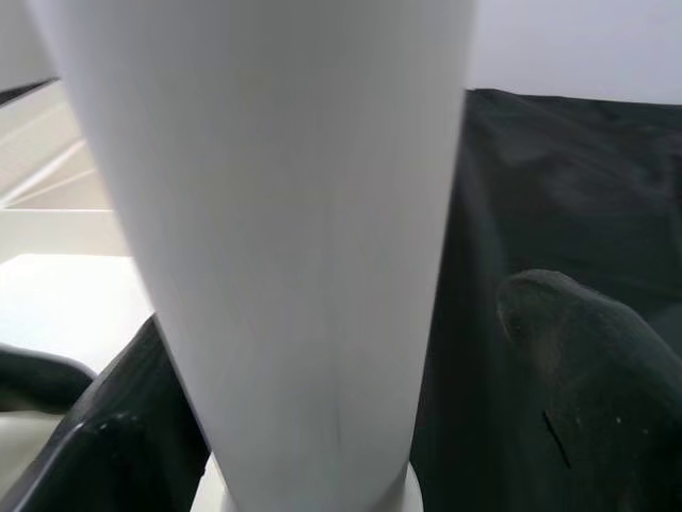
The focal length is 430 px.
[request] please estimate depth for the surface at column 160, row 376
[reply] 6.2 cm
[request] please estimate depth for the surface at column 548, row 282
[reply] 8.6 cm
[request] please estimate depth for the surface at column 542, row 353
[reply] 7.7 cm
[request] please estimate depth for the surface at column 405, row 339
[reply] 6.1 cm
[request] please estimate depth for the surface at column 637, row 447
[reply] 5.8 cm
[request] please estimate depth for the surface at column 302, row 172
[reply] 4.7 cm
